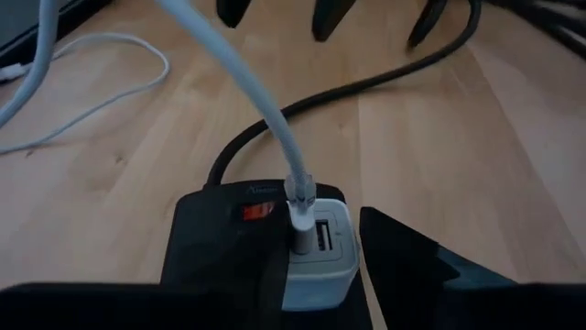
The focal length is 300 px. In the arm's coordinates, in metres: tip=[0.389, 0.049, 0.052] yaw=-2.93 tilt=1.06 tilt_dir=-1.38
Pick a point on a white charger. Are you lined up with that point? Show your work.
White charger: at (319, 252)
Spot straight below the gripper: (322, 219)
Gap right in the image ≈ -0.002 m
Gap up in the image ≈ -0.014 m
Image right, in the arm's axes = (cos(yaw), sin(yaw)) = (cos(-2.93), sin(-2.93)) = (-0.978, -0.210)
Image up, in the arm's axes = (-sin(yaw), cos(yaw)) = (0.210, -0.978)
Move = gap right · image right + gap up · image up = -0.002 · (-0.978, -0.210) + (-0.014) · (0.210, -0.978) = (-0.001, 0.014) m
Target = tip + move = (0.389, 0.049) + (-0.001, 0.014) = (0.388, 0.063) m
Distance to move = √((-0.001)² + 0.014²) = 0.014 m
Lined up (within 0.02 m)? 0.014 < 0.02, so yes
